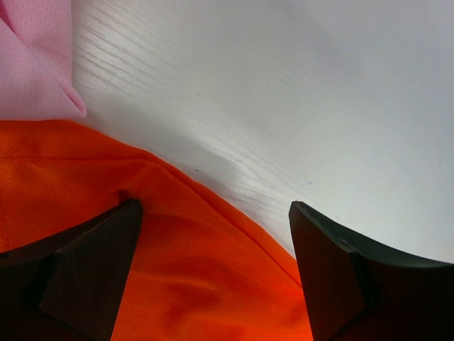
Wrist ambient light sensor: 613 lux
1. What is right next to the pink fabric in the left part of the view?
Orange fabric
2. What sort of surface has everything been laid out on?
Everything is on a pale, whitish surface with a faint wood-grain pattern.
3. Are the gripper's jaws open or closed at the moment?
Open
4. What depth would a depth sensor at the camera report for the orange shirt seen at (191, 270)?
The camera is 173 mm from the orange shirt seen at (191, 270).
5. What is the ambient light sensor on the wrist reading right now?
The wrist ambient light sensor is reading 613 lux.
